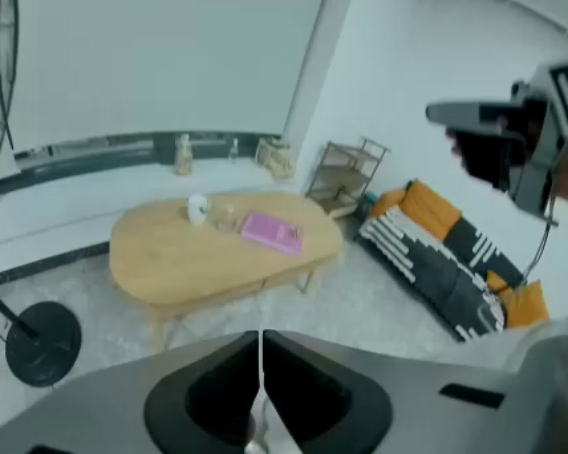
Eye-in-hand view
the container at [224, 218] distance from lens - 74.3cm
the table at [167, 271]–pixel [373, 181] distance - 224.6cm
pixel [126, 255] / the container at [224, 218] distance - 37.0cm
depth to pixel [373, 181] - 218.9cm
